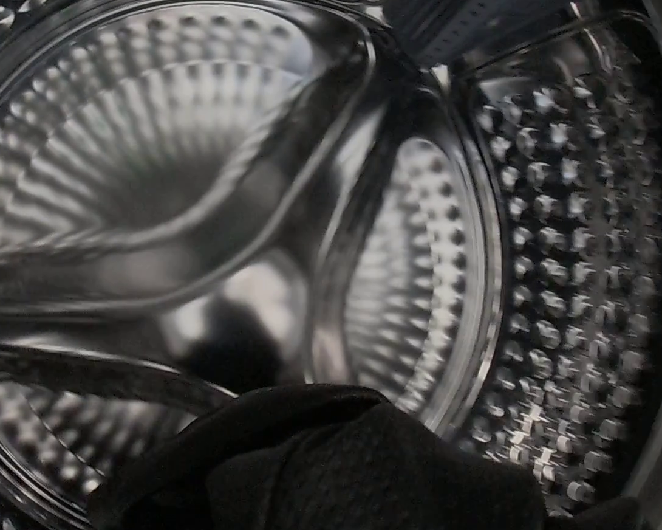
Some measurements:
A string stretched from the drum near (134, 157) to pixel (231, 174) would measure 6.3 centimeters.
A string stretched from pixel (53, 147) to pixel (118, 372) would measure 15.6 centimeters.
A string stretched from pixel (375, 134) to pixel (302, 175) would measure 7.7 centimeters.
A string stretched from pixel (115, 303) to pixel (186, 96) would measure 14.5 centimeters.
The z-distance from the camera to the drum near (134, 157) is 17.2 centimeters.
